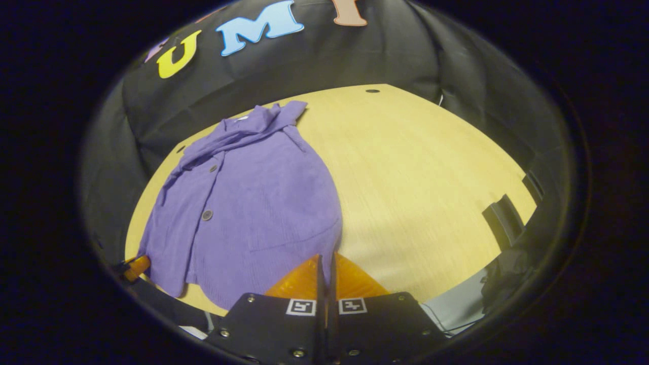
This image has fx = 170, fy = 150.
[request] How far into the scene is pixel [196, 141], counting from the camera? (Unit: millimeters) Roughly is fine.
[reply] From the lens, pixel [196, 141] is about 395 mm away.
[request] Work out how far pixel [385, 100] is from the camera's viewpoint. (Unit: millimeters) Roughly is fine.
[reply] From the look of it, pixel [385, 100] is 396 mm from the camera.
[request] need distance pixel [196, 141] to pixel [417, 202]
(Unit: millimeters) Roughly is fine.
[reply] The distance of pixel [196, 141] from pixel [417, 202] is about 613 mm.
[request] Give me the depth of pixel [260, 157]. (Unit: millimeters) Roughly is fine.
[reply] Pixel [260, 157] is at a depth of 262 mm.
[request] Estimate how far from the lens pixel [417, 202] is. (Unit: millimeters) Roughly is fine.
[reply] The camera depth at pixel [417, 202] is 164 mm.
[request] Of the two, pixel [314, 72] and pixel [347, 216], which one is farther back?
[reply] Depth comparison of pixel [314, 72] and pixel [347, 216]: the farther is pixel [314, 72].
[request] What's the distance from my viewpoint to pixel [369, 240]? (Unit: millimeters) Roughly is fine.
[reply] The estimated depth of pixel [369, 240] from the camera is 145 mm.
